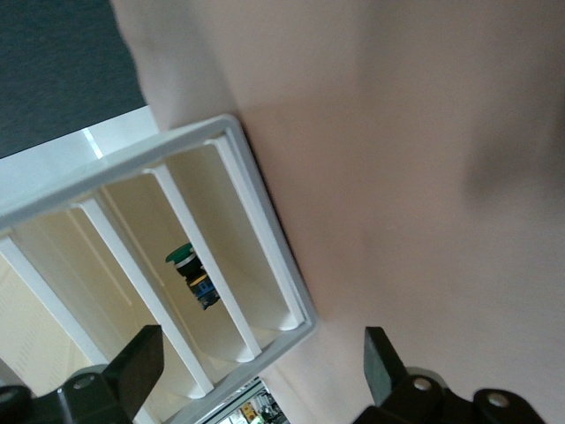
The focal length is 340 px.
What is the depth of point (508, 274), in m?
0.17
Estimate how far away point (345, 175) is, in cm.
24.1
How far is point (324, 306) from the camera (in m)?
0.40
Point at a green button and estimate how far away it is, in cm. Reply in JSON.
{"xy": [187, 275], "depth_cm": 41.5}
